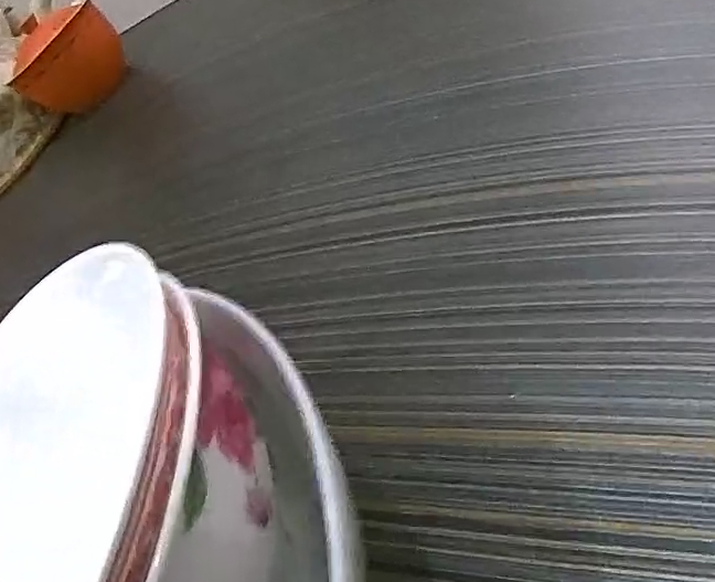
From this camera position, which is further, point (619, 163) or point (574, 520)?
point (619, 163)

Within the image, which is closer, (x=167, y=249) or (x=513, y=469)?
(x=513, y=469)

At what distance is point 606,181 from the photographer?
0.177 meters

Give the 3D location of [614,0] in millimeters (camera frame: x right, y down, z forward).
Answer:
(86, -111, 225)

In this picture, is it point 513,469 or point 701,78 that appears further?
point 701,78

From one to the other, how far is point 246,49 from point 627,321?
279 millimetres

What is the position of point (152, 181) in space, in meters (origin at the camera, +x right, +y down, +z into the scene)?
(-0.098, -0.057, 0.326)

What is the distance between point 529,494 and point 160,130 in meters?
0.293

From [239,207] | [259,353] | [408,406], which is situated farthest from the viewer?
[239,207]

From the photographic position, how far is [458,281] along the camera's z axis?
7.24 inches

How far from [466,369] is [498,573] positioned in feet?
0.168

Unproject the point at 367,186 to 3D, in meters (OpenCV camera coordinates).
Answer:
(0.003, -0.035, 0.228)

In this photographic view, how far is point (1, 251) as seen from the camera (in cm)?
42.1

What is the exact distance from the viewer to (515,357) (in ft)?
0.527

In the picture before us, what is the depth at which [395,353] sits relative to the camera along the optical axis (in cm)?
18.1

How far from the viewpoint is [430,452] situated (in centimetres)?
15.8

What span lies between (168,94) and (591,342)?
313 mm

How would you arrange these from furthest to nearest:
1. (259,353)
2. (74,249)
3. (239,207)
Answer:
(74,249)
(239,207)
(259,353)

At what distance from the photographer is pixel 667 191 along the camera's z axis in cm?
16.6

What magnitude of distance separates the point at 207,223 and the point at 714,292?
190 millimetres

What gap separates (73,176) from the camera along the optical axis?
1.335 ft

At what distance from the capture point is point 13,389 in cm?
13.9

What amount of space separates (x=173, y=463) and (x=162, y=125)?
30.4cm
